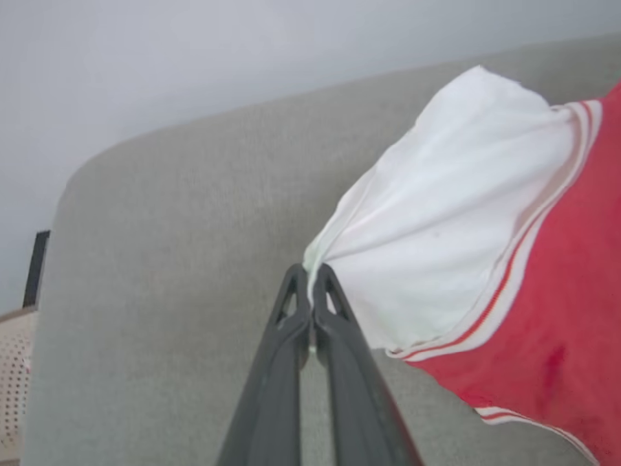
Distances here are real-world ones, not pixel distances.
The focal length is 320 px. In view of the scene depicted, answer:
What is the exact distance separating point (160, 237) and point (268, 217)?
0.361 ft

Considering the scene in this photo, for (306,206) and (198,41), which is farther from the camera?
(198,41)

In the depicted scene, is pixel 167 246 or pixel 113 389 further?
pixel 167 246

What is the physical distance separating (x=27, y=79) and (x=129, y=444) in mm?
426

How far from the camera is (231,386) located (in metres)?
0.24

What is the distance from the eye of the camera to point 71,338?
0.923ft

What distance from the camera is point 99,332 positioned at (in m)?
0.28

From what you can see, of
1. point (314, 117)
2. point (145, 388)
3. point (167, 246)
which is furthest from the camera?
point (314, 117)

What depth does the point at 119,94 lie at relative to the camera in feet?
1.36

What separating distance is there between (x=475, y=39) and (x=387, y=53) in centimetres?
13.8

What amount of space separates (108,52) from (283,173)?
27.8cm

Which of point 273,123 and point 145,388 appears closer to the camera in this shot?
point 145,388

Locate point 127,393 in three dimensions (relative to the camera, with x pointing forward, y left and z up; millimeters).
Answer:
(251, 145, -128)

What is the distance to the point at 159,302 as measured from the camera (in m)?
0.28

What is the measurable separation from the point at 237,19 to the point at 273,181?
0.796ft

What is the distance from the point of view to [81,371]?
0.27 meters

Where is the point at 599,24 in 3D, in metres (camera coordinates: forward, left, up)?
(0.464, -0.459, 0.331)

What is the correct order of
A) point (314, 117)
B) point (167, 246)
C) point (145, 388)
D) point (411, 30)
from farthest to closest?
point (411, 30) > point (314, 117) > point (167, 246) > point (145, 388)

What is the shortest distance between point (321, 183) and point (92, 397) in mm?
268

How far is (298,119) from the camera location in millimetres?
369

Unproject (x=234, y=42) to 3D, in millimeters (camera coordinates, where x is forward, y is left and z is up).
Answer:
(418, 103, 257)

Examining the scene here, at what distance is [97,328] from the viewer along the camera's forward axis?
28.0 centimetres

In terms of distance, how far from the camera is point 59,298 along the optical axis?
30.5 centimetres
